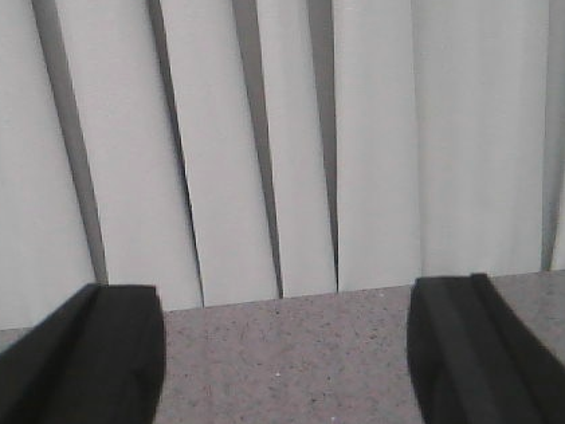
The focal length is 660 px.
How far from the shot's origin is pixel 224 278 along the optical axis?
0.70 m

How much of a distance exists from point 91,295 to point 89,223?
59.7 cm

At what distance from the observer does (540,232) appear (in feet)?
2.35

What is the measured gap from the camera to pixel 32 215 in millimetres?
658

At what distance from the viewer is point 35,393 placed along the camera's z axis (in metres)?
0.08

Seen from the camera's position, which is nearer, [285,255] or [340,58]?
[340,58]

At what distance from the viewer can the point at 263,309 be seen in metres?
0.70

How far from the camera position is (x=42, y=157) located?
638 mm

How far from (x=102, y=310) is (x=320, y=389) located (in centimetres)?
49.8

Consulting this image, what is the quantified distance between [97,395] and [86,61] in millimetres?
557

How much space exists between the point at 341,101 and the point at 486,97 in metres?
0.15

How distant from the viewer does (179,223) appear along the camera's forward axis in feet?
2.19

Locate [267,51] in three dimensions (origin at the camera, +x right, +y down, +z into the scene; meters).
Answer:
(-0.013, -0.146, 0.597)

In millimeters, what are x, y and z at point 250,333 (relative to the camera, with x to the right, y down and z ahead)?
(-31, 118, 665)

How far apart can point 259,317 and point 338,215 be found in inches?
5.17

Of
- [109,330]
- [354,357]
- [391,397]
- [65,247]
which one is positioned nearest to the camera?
[109,330]

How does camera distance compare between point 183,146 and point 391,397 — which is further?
point 183,146

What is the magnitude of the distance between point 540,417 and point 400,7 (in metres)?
0.57

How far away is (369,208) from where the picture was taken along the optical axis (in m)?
0.68

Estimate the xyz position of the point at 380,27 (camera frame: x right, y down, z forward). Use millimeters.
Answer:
(91, -171, 603)

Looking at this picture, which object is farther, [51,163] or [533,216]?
[533,216]

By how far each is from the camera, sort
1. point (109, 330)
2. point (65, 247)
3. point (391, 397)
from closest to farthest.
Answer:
point (109, 330) < point (391, 397) < point (65, 247)

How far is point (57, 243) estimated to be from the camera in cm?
67.1
